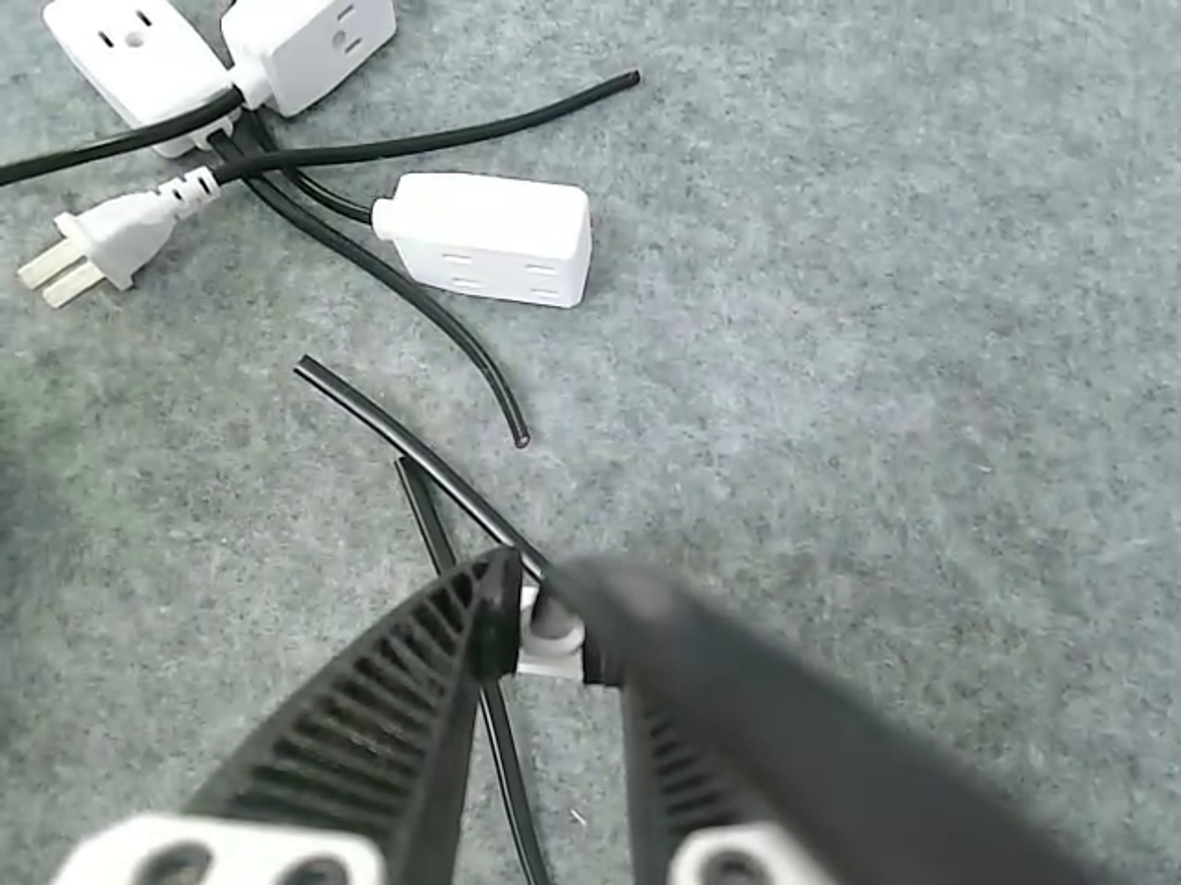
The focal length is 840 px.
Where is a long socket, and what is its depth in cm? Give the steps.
Location: (489, 242)
Endpoints: (374, 222), (592, 250)
Apparent size = √((592 - 374)² + (250 - 222)²) = 220 px
Real size ≈ 5.8 cm
Depth = focal length · real size / apparent size = 840 · 5.8 / 220 = 22.1 cm
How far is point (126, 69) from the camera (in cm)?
23.1
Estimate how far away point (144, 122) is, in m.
0.235
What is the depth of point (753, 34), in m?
0.277
